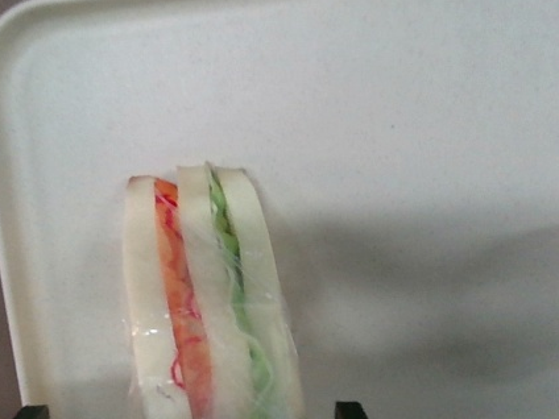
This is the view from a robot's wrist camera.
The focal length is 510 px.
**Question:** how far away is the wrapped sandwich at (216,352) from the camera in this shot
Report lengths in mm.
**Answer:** about 145 mm

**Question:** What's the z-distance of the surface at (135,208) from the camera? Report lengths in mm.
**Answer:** about 182 mm

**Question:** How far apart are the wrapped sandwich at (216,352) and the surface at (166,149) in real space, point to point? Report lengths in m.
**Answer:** about 0.088 m

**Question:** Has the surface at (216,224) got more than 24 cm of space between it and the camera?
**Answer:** no

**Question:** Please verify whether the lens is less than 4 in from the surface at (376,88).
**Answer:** no

